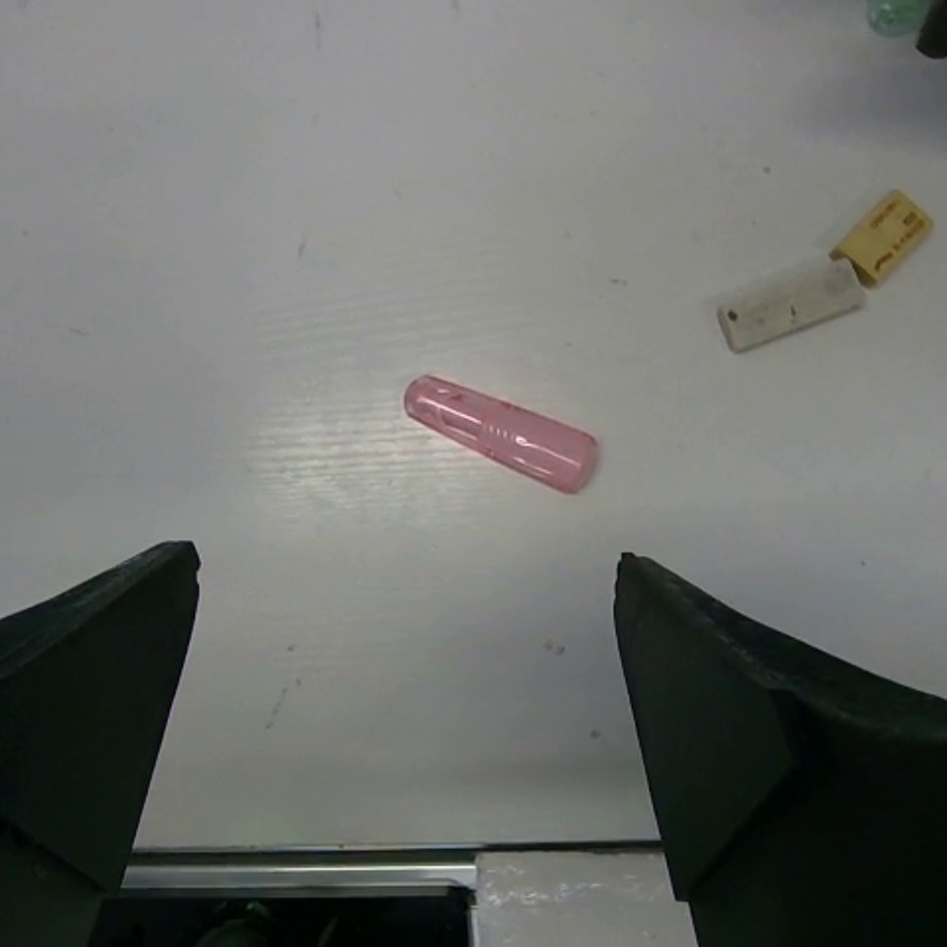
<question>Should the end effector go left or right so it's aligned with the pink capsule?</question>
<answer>Right.</answer>
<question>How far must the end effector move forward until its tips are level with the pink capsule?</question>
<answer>5.5in.</answer>
